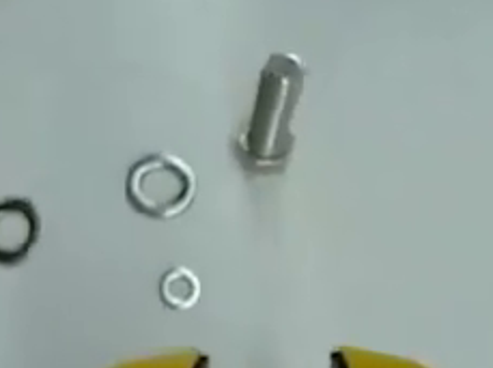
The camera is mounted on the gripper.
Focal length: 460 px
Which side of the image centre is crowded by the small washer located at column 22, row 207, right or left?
left

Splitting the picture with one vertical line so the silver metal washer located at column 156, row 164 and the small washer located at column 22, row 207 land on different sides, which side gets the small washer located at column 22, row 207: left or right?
left

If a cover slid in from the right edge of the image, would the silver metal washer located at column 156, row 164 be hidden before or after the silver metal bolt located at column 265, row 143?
after

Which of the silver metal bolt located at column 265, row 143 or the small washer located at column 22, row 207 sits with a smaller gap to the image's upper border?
the silver metal bolt

